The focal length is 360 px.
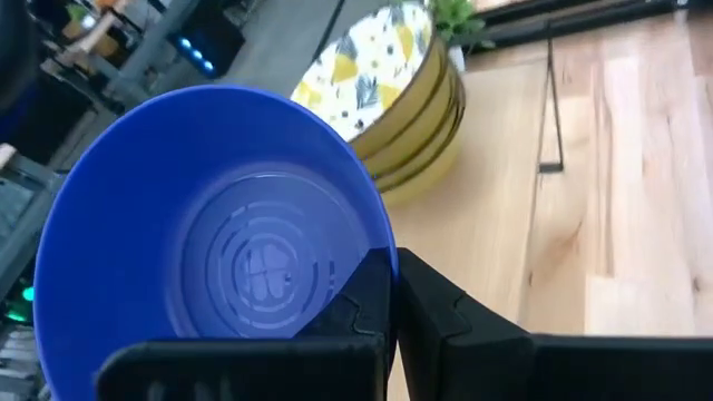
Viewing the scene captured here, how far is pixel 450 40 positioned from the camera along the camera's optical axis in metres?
0.430

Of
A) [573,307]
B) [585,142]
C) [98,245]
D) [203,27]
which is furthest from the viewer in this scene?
[203,27]

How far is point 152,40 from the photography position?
10.327 feet

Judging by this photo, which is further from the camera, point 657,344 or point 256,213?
point 256,213

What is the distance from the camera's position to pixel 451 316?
0.065 metres

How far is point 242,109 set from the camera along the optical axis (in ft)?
0.428

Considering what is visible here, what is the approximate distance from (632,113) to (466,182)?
0.253 m

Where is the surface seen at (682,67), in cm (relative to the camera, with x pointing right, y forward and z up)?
(33.6, 37.1, 14.3)

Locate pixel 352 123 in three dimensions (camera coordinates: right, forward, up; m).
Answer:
(-0.005, 0.261, 0.059)

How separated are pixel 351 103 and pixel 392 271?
20.1cm

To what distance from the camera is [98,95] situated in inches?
111.10

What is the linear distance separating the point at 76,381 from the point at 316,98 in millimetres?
222

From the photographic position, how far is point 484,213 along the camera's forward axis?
240mm

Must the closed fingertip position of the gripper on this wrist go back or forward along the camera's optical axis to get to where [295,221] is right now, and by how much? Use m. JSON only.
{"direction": "forward", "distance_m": 0.043}

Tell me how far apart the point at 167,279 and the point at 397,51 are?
19.3 centimetres

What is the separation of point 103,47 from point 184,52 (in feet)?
1.991

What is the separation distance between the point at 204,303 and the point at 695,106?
459 millimetres

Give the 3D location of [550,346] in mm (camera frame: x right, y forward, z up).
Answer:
(19, 35, -14)

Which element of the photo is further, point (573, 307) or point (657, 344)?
point (573, 307)

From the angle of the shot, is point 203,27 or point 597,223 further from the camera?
point 203,27

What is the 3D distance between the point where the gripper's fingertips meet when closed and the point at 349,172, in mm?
37

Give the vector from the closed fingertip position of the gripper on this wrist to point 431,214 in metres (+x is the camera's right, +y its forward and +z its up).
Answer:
(0.042, 0.151, 0.012)

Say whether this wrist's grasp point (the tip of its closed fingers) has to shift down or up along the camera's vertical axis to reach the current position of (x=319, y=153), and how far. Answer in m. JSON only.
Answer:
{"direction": "up", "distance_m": 0.038}

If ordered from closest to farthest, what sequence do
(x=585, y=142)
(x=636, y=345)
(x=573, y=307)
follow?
(x=636, y=345) < (x=573, y=307) < (x=585, y=142)

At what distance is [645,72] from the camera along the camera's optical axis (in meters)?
0.389

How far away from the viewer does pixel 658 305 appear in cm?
28.8

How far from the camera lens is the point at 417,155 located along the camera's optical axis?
20.7 cm
